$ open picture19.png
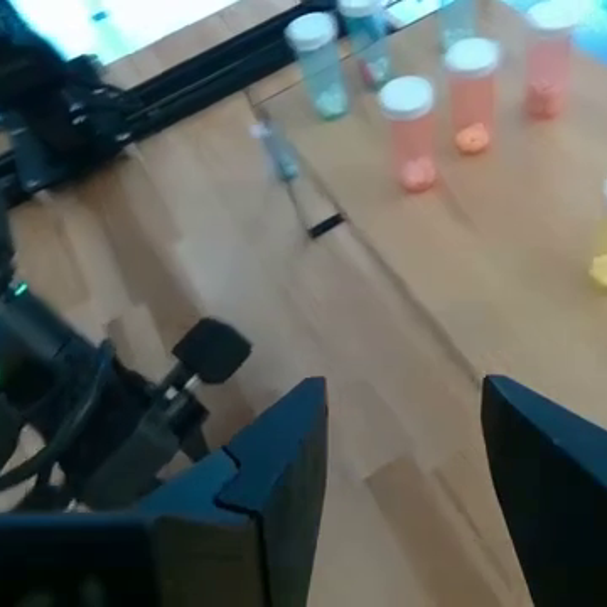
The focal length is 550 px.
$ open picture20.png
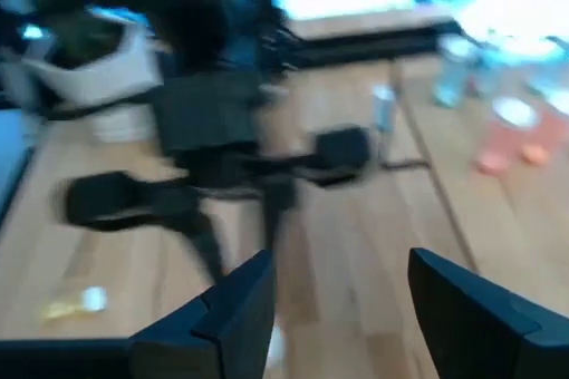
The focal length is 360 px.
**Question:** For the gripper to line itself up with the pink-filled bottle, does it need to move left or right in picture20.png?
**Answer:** right

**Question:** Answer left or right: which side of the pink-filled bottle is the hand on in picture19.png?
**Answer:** left

